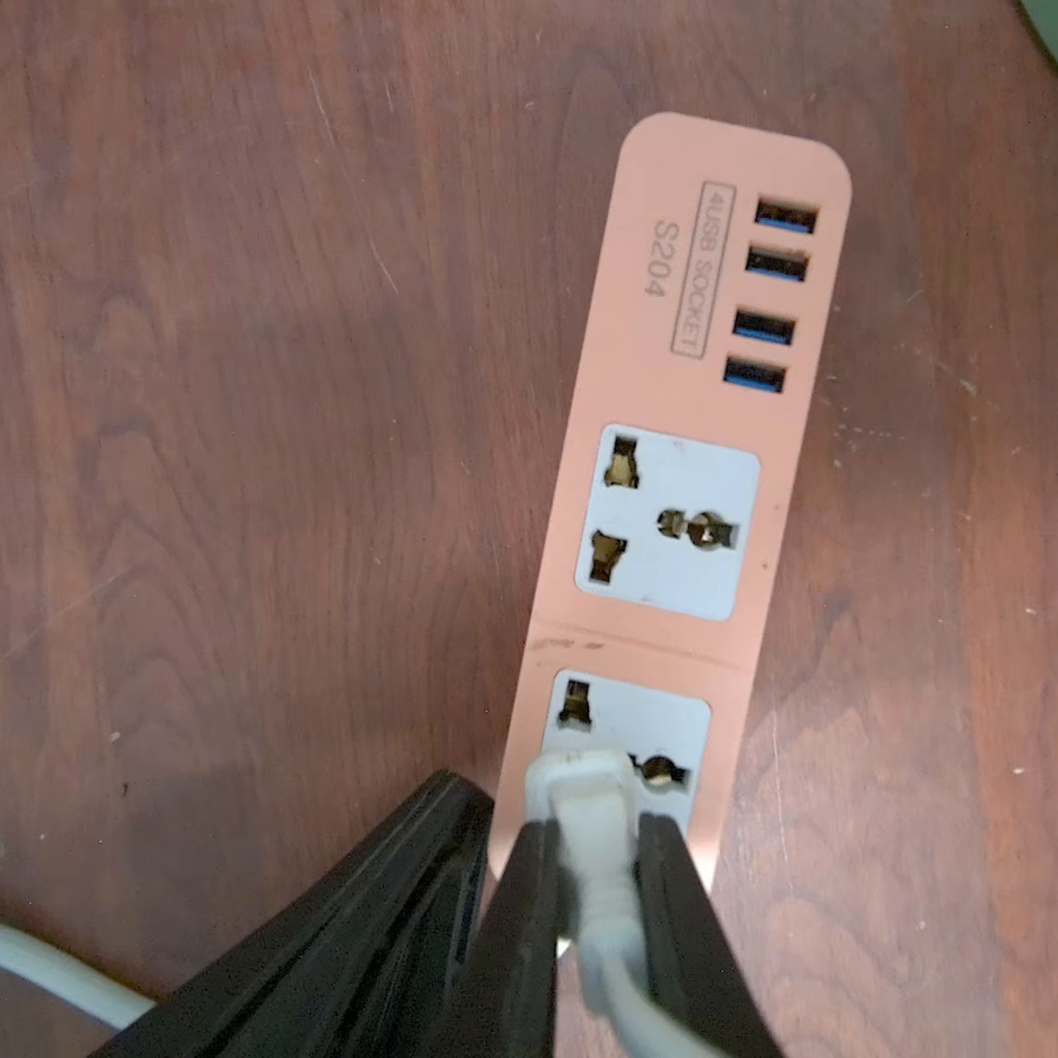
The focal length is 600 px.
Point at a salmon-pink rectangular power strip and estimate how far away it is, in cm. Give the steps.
Position in the image: (727, 214)
Endpoints: (556, 488), (783, 532)
Size in the image = sqrt((783 - 556)^2 + (532 - 488)^2) = 231 px
True size: about 4.5 cm
Distance from the camera = focal length * true size / size in the image = 600 * 4.5 / 231 = 11.7 cm
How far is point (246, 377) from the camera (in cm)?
16.5
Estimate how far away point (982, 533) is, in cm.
15.8
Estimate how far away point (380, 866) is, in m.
0.12
